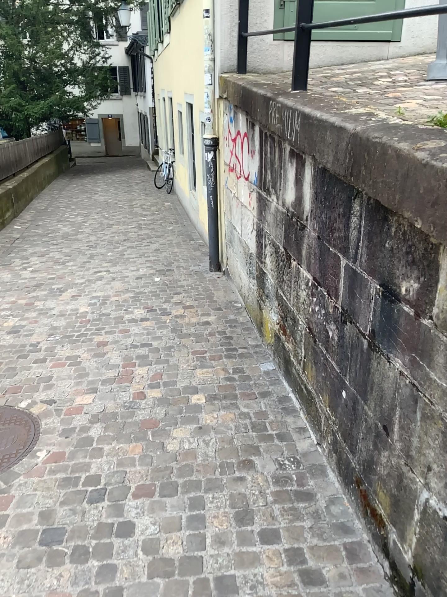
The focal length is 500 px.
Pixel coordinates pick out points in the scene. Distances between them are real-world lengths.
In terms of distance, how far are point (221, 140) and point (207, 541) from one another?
136 inches

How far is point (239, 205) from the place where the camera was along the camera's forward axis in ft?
13.4

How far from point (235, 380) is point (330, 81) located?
2.10 m

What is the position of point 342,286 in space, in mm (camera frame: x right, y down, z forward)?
(471, -20, 1949)

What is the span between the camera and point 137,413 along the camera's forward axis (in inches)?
109

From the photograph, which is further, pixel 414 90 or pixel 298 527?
pixel 414 90

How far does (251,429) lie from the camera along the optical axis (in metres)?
2.57

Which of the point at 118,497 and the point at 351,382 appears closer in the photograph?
the point at 351,382

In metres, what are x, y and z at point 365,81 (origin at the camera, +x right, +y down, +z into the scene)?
(0.95, -1.39, 3.28)

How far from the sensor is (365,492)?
72.6 inches

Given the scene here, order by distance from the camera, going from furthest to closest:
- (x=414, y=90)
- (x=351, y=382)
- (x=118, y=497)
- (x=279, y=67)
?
(x=279, y=67)
(x=414, y=90)
(x=118, y=497)
(x=351, y=382)

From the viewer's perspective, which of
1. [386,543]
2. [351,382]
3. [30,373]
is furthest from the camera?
[30,373]

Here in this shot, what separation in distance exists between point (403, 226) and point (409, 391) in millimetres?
491

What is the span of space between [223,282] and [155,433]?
8.08ft

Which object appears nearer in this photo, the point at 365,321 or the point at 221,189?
the point at 365,321

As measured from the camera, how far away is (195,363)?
3279 mm

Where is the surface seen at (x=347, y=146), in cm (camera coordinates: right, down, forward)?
(41, -48, 163)

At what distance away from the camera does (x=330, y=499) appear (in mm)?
2061

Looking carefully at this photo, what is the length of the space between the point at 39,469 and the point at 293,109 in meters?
2.03

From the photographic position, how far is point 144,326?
391 cm

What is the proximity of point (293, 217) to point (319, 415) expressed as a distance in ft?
3.23

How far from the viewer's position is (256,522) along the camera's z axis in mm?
1962

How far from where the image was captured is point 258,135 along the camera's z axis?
3.22 metres
